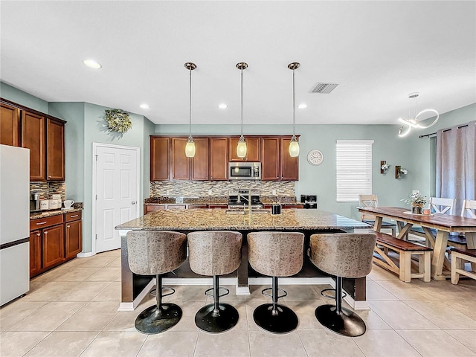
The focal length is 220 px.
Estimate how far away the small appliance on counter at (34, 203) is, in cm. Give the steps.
Edge pixels: (34, 192), (33, 211)
Physical span ≈ 30.0 cm
Span in the image = sqrt((34 - 33)^2 + (211 - 192)^2) = 19 px
Depth = focal length * physical span / span in the image = 220 * 30.0 / 19 = 347.4 cm
